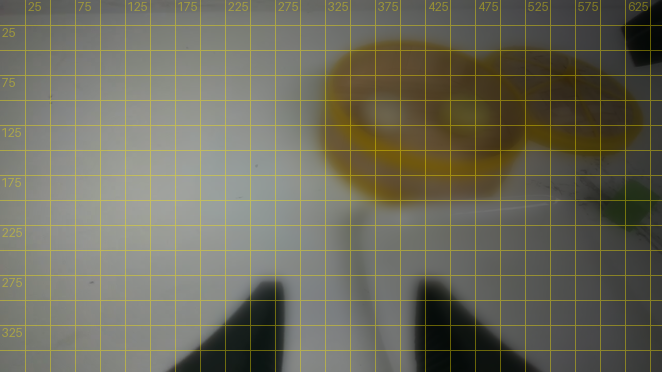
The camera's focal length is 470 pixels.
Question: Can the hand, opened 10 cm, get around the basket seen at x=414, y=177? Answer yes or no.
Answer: No

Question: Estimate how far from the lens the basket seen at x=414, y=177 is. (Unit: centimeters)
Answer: 45.1

